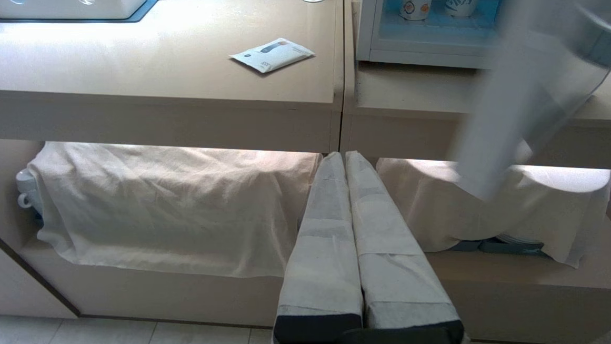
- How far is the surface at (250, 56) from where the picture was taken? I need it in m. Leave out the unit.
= 0.620
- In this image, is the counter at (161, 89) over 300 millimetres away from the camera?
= Yes
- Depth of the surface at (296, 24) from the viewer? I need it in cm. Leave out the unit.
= 75.1
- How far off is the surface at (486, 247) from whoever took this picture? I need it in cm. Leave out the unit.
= 89.2
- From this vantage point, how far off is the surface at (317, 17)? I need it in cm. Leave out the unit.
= 78.5
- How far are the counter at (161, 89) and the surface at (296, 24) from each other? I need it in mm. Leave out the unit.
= 345
